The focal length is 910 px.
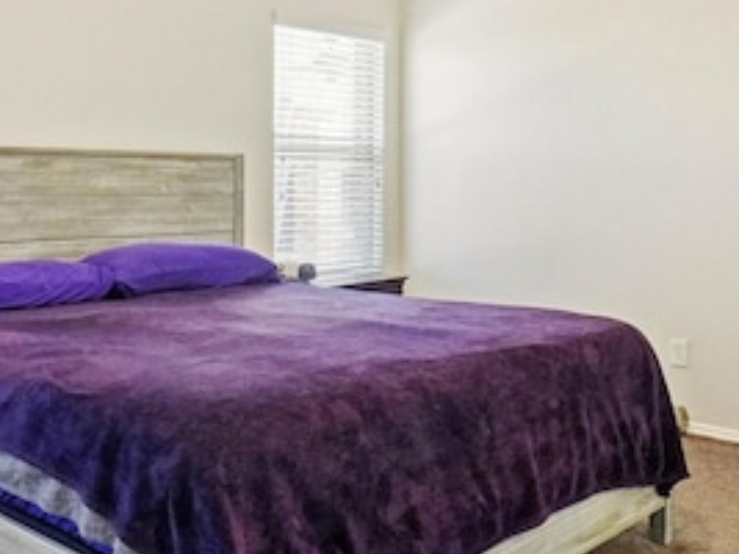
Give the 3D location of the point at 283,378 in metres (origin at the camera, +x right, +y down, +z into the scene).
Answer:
(-0.19, 0.21, 1.99)

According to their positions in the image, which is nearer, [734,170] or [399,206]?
[734,170]

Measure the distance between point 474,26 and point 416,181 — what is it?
0.92 m

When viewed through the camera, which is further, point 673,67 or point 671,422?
point 673,67

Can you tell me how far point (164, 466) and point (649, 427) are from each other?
1.69 meters

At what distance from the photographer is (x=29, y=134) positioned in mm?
3517

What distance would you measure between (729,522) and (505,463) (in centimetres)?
137

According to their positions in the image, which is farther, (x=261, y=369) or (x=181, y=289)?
(x=181, y=289)

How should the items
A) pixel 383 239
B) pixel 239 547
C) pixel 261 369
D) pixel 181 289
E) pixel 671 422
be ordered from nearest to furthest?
pixel 239 547 → pixel 261 369 → pixel 671 422 → pixel 181 289 → pixel 383 239

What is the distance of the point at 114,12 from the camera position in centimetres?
378

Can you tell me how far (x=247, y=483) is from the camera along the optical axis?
1.64 m

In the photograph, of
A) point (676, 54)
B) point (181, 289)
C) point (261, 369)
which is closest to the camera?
point (261, 369)

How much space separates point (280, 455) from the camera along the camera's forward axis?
5.65 feet

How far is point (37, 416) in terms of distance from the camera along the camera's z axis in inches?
75.3

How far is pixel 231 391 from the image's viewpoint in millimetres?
1856

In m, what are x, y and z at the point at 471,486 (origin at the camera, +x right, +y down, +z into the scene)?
(0.22, 0.46, 2.14)

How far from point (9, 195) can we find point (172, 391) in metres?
1.90

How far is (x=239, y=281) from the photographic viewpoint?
3.78 meters

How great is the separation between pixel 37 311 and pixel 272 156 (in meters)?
1.89

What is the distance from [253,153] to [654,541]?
8.22 ft

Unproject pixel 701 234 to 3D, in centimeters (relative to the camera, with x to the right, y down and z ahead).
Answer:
(147, -21, 426)

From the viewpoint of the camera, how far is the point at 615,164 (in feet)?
14.7

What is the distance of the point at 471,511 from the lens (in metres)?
2.13
